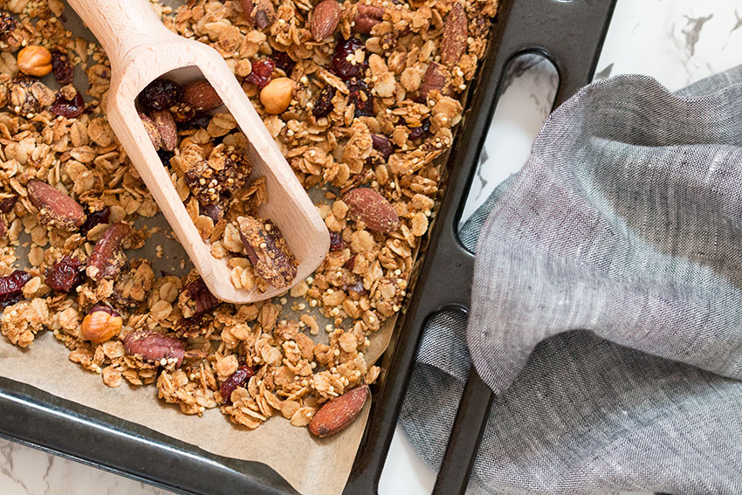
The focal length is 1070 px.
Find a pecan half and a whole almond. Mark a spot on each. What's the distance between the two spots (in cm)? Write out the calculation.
Pecan half: at (267, 250), depth ≈ 34.2 cm
Whole almond: at (339, 412), depth ≈ 34.9 cm
Gap in the image plane ≈ 5.7 cm
Depth gap = 34.9 - 34.2 = 0.7 cm
Total distance = √(gap in the image plane² + depth gap²) = √(5.7² + 0.7²) = 5.7 cm
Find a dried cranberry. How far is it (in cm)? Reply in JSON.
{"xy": [160, 94], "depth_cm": 34.2}
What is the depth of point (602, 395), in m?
0.349
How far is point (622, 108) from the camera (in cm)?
34.1
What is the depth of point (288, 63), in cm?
36.2
